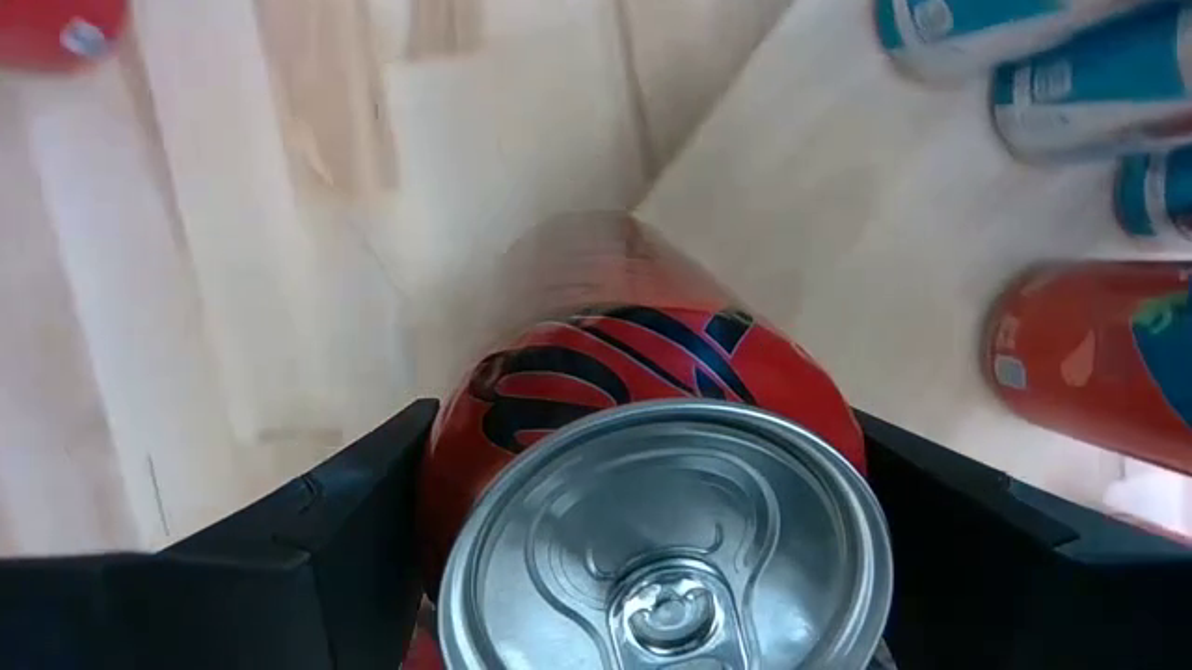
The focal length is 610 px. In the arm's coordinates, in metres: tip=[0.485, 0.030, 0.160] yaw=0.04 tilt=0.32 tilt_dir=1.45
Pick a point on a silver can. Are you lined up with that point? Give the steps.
Silver can: pixel (673, 546)
Going straight down, the gripper lands at: (650, 432)
Gap right in the picture ~ -0.003 m
Gap up in the picture ~ -0.006 m
Picture right, in the arm's axes = (cos(yaw), sin(yaw)) = (cos(0.04), sin(0.04)) = (0.999, 0.040)
Picture up, in the arm's axes = (-sin(yaw), cos(yaw)) = (-0.040, 0.999)
Move = gap right * picture right + gap up * picture up = -0.003 * (0.999, 0.040) + (-0.006) * (-0.040, 0.999) = (-0.003, -0.006) m
Goal = tip + move = (0.485, 0.030) + (-0.003, -0.006) = (0.482, 0.024) m
Distance to move = sqrt((-0.003)**2 + (-0.006)**2) = 0.007 m
Lined up (within 0.02 m)? 0.007 < 0.02, so yes
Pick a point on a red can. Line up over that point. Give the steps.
Red can: pixel (630, 332)
Going straight down, the gripper lands at: (650, 432)
Gap right in the picture ~ -0.008 m
Gap up in the picture ~ 0.019 m
Picture right, in the arm's axes = (cos(yaw), sin(yaw)) = (cos(0.04), sin(0.04)) = (0.999, 0.040)
Picture up, in the arm's axes = (-sin(yaw), cos(yaw)) = (-0.040, 0.999)
Move = gap right * picture right + gap up * picture up = -0.008 * (0.999, 0.040) + 0.019 * (-0.040, 0.999) = (-0.009, 0.019) m
Goal = tip + move = (0.485, 0.030) + (-0.009, 0.019) = (0.476, 0.049) m
Distance to move = sqrt((-0.009)**2 + 0.019**2) = 0.021 m
Lined up before moving (within 0.02 m)? 0.021 >= 0.02, so no
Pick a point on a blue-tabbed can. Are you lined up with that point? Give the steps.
Blue-tabbed can: pixel (950, 38)
Going straight down, the gripper lands at: (650, 432)
Gap right in the picture ~ 0.102 m
Gap up in the picture ~ 0.105 m
Picture right, in the arm's axes = (cos(yaw), sin(yaw)) = (cos(0.04), sin(0.04)) = (0.999, 0.040)
Picture up, in the arm's axes = (-sin(yaw), cos(yaw)) = (-0.040, 0.999)
Move = gap right * picture right + gap up * picture up = 0.102 * (0.999, 0.040) + 0.105 * (-0.040, 0.999) = (0.098, 0.109) m
Goal = tip + move = (0.485, 0.030) + (0.098, 0.109) = (0.583, 0.139) m
Distance to move = sqrt(0.098**2 + 0.109**2) = 0.147 m
Lined up (within 0.02 m)? 0.147 >= 0.02, so no
